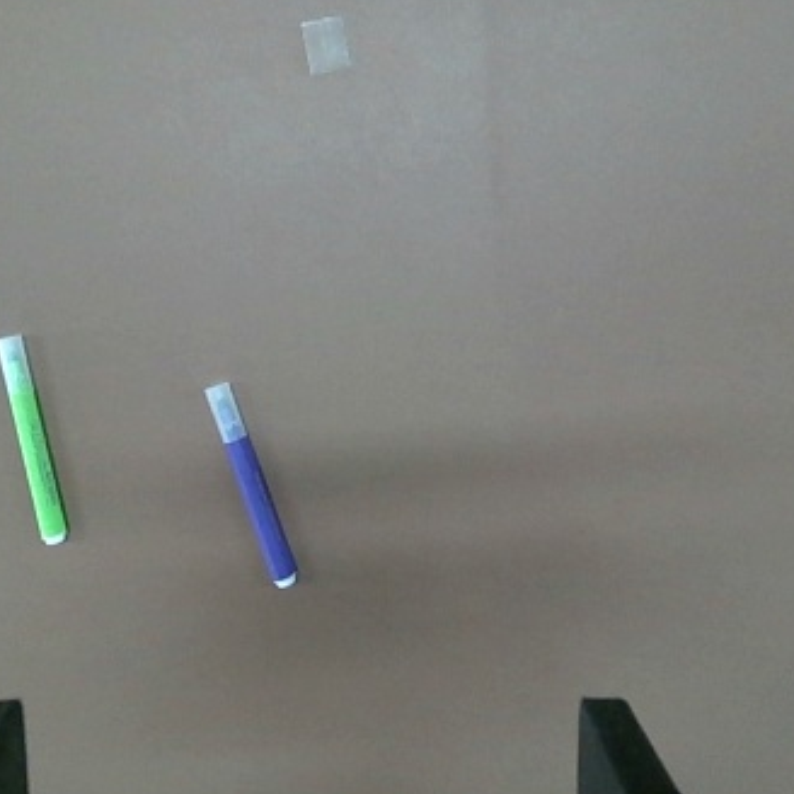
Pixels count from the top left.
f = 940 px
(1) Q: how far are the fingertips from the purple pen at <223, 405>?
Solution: 41.4 cm
